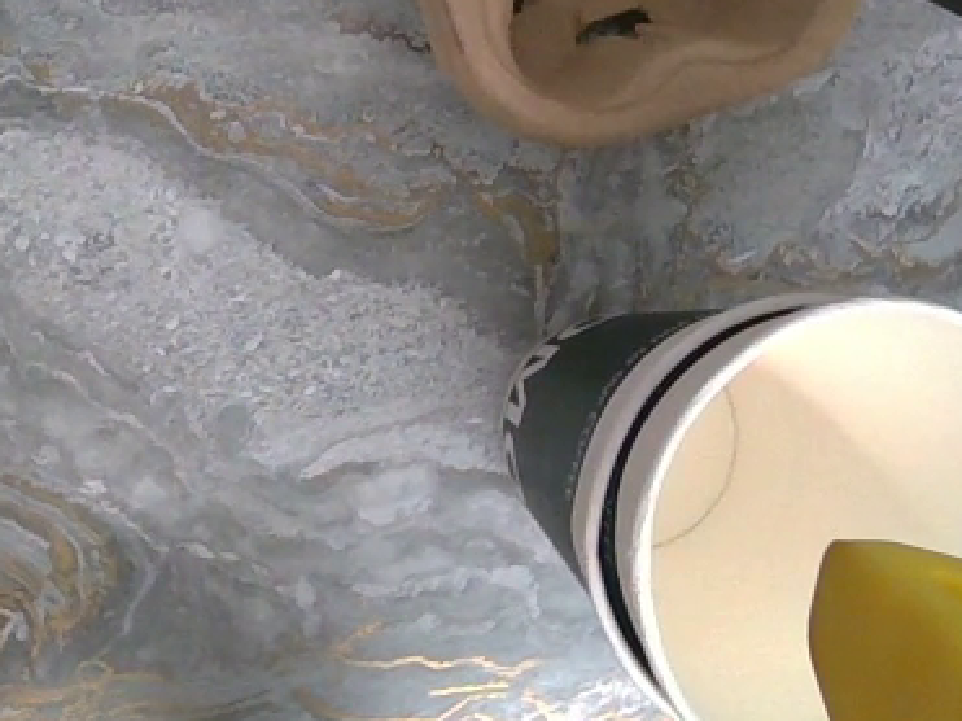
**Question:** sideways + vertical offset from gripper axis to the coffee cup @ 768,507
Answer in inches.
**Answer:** right by 4.0 in, then down by 4.2 in

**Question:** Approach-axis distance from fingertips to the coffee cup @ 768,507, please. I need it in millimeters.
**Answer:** 136 mm

